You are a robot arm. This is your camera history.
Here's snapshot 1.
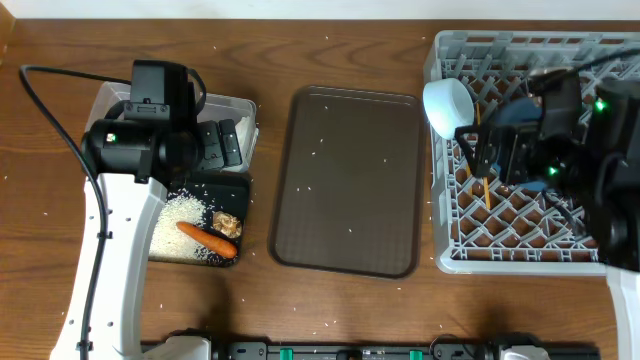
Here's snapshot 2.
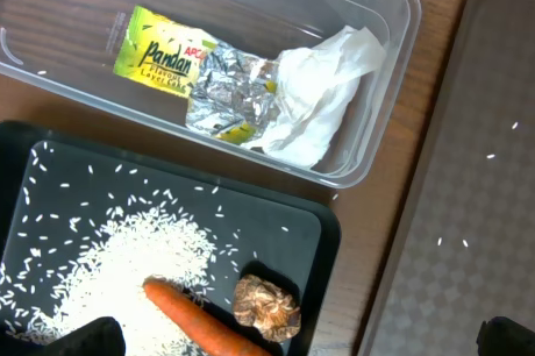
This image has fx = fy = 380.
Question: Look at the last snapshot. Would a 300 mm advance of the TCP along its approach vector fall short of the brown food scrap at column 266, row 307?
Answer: No.

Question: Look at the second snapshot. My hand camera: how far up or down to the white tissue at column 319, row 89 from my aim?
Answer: 25 mm up.

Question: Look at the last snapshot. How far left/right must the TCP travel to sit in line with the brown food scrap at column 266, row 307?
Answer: 30 mm left.

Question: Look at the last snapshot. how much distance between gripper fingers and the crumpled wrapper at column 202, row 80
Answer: 249 mm.

